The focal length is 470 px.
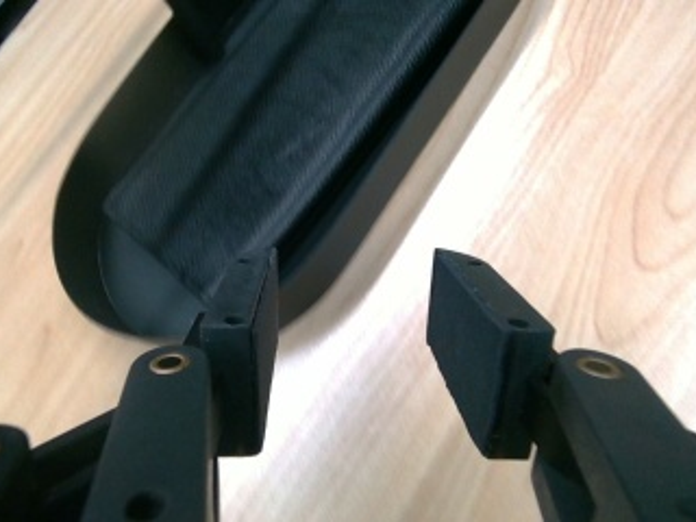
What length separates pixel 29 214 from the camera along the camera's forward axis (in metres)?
0.269

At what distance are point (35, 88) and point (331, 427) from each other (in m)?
0.316

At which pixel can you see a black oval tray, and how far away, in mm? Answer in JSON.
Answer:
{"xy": [81, 218], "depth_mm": 225}

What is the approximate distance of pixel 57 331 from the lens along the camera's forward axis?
0.230 m

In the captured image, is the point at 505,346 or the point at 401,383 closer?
the point at 505,346

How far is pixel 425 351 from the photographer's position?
17.7 cm

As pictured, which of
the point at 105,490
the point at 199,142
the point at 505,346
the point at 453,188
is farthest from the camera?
the point at 199,142

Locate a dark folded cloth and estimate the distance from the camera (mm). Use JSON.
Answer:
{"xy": [283, 120], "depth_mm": 211}

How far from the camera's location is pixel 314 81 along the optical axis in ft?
0.702

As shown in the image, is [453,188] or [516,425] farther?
[453,188]

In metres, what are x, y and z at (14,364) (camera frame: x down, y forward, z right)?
(0.054, 0.230, -0.174)

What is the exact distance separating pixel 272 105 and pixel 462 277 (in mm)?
155

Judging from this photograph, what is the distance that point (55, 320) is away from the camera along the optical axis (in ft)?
0.764

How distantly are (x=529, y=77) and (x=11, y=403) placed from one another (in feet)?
0.942

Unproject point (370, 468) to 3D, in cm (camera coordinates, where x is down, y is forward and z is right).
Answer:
(7.3, 16.7, 0.8)

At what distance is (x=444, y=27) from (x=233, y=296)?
0.176 metres

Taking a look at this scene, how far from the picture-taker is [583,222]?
17.8cm

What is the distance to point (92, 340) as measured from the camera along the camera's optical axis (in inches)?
8.73

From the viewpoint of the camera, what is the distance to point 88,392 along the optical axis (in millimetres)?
212
